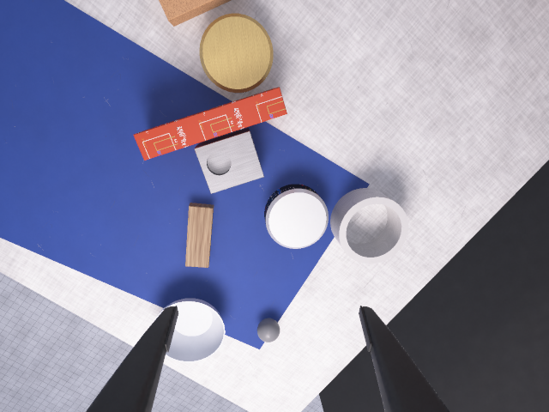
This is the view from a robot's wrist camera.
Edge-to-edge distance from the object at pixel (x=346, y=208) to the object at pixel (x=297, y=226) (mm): 12
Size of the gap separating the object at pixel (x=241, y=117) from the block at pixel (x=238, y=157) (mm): 7
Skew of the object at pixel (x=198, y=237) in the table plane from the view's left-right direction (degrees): 83
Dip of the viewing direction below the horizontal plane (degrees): 72
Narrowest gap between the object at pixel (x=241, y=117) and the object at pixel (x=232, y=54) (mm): 6
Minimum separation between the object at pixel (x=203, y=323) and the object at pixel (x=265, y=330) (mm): 51
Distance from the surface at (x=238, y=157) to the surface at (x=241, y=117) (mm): 54
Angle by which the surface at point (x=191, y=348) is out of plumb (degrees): 32
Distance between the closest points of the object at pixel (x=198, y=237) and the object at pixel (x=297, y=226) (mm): 70
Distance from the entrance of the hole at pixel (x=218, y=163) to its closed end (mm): 9
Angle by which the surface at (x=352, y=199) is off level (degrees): 90
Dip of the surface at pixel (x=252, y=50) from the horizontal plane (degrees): 0
